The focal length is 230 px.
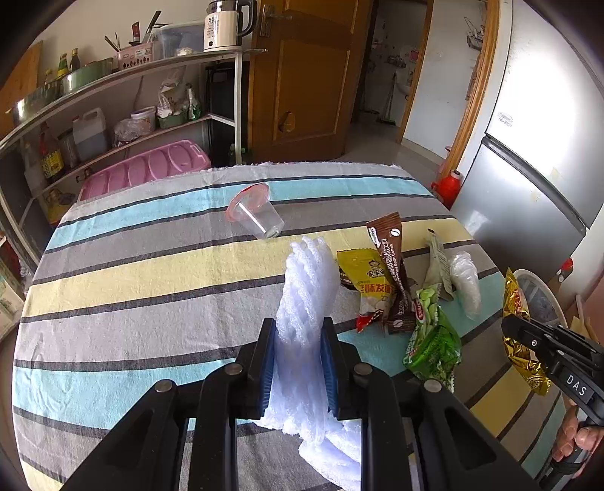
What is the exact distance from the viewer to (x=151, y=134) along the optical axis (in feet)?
2.514

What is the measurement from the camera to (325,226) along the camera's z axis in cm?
23.4

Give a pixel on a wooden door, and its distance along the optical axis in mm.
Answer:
(309, 74), 923 mm

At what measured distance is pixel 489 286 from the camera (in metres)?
0.204

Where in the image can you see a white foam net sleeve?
(309, 287)

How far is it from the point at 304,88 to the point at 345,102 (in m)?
0.382

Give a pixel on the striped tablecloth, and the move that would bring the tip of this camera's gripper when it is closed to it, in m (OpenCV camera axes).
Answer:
(150,272), offset (-0.130, -0.028, 0.042)

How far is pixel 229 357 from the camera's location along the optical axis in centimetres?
13.8

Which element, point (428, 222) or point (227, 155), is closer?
point (428, 222)

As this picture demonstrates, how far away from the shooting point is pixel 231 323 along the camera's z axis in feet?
0.507

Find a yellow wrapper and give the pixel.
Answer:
(362,272)

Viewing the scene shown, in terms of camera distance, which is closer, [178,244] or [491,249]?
[178,244]

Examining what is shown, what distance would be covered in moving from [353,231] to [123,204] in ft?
0.940

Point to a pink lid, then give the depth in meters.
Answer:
(151, 167), 0.668 meters

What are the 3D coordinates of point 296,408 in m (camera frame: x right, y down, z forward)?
(-0.001, 0.066, 0.092)

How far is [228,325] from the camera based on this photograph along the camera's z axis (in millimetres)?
153

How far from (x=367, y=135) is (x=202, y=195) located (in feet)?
8.272

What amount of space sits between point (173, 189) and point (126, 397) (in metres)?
0.244

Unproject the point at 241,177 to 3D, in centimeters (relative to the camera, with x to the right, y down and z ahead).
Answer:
(-7.6, -11.3, 28.1)

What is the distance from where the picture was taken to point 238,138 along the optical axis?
0.856m

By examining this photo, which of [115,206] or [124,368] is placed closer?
[124,368]

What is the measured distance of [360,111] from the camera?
2.478m

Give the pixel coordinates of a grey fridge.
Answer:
(528, 151)
